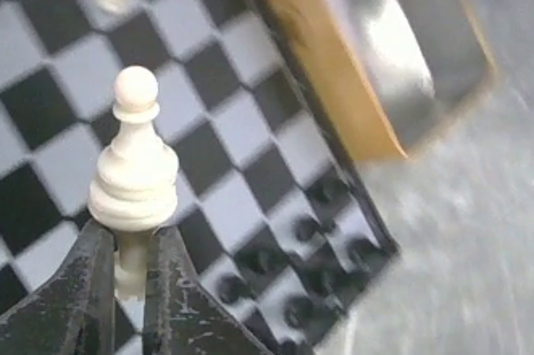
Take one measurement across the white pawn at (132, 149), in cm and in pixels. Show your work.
Physical size: about 1.4 cm
Opposite edges: (108, 145), (178, 157)
Size in the image = sqrt((178 - 108)^2 + (157 - 145)^2) = 71 px
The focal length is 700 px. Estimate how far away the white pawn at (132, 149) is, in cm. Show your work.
Depth = focal length * physical size / size in the image = 700 * 1.4 / 71 = 13.8 cm
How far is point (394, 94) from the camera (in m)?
0.456
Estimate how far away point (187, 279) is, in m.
0.109
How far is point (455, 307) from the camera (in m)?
0.473
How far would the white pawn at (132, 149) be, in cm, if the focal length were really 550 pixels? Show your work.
Depth = focal length * physical size / size in the image = 550 * 1.4 / 71 = 10.8 cm
